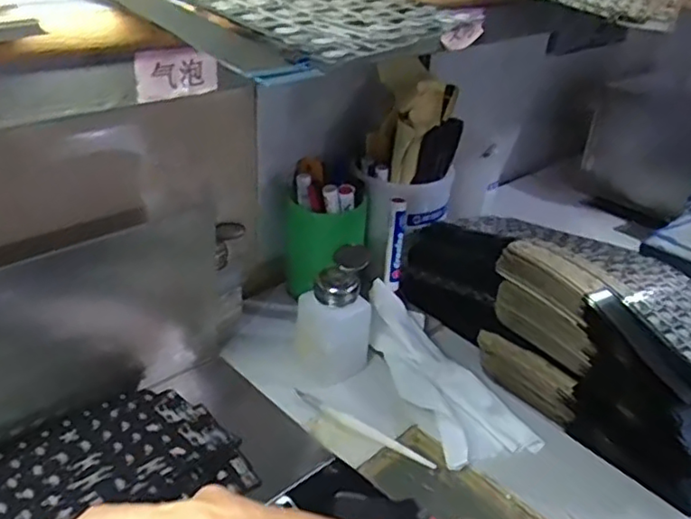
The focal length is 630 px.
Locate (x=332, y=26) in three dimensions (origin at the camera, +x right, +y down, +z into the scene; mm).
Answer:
(-5, -90, 244)

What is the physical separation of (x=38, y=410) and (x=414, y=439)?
1.049ft

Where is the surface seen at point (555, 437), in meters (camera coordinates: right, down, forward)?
(0.188, 0.159, 0.565)

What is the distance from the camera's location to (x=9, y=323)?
512 mm

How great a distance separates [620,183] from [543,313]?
2.228 ft

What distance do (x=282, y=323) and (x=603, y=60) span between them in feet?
2.08

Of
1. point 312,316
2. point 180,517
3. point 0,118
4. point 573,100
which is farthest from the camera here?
point 573,100

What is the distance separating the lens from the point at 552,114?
3.606 ft

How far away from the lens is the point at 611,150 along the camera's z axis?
1062mm

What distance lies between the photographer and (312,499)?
20.31 inches

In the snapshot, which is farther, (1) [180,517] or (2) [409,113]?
(2) [409,113]

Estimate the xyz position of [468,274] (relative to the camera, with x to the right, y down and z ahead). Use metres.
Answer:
(0.123, 0.015, 0.633)

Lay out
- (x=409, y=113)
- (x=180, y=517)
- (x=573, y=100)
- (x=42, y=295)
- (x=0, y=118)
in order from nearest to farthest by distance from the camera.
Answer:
(x=0, y=118) → (x=180, y=517) → (x=42, y=295) → (x=409, y=113) → (x=573, y=100)

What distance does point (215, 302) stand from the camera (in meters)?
0.60

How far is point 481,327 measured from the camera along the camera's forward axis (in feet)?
2.05

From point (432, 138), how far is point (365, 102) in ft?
0.28

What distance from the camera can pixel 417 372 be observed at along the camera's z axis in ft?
1.98

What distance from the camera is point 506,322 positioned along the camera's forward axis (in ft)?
1.87

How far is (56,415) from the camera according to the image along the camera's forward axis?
518 mm

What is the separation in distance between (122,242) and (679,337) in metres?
0.47

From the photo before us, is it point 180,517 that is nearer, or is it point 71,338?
point 180,517

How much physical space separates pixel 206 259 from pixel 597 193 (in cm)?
69.1

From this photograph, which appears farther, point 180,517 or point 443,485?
point 443,485
